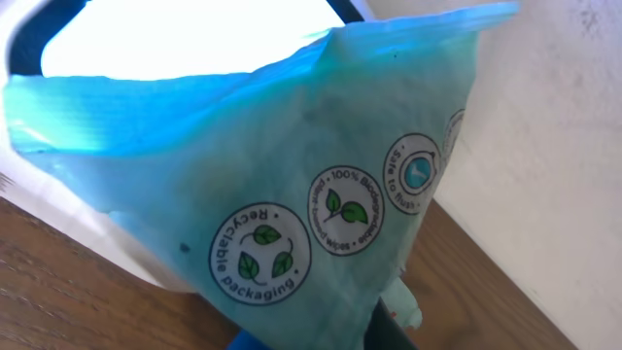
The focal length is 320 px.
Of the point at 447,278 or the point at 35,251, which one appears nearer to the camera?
the point at 35,251

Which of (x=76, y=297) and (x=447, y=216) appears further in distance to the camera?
(x=447, y=216)

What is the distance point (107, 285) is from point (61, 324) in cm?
1.9

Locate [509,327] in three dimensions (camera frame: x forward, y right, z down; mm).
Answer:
(315, 203, 155)

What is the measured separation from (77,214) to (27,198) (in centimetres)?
1.7

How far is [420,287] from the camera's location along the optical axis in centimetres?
24.0

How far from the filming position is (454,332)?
0.855 ft

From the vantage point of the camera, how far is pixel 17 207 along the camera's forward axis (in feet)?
0.385

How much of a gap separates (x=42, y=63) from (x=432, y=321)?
28.5cm

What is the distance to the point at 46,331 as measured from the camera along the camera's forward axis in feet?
0.385

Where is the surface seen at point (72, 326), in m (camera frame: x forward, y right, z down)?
(0.122, -0.092, 0.059)

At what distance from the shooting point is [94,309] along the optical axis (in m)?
0.126

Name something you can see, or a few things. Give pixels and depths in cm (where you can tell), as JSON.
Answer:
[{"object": "white scanner", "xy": [88, 233], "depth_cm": 12.9}, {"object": "teal plastic packet", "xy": [293, 175]}]

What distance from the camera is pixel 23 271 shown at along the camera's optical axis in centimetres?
11.6

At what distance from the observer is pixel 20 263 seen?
0.379 feet

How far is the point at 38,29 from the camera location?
0.399 ft

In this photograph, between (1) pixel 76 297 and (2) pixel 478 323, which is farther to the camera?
(2) pixel 478 323
